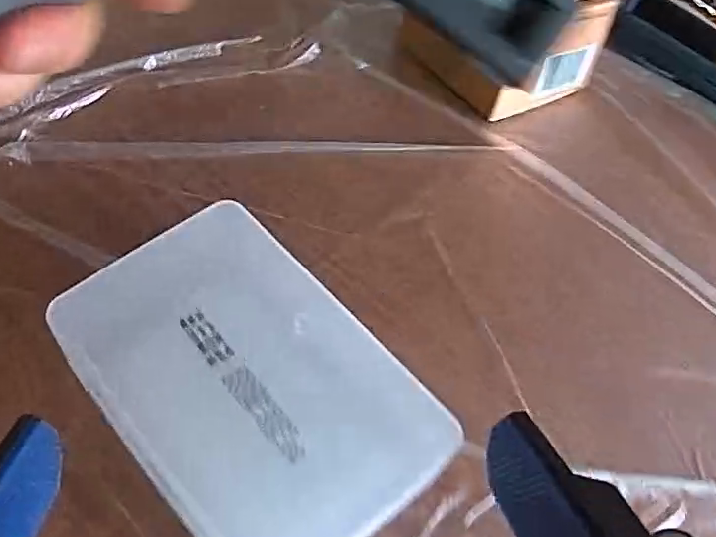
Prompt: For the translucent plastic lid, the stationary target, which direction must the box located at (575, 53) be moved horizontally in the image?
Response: left

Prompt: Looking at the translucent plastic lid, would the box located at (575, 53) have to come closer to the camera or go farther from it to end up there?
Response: closer

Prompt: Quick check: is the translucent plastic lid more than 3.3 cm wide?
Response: yes

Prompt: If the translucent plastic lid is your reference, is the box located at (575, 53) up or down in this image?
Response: up

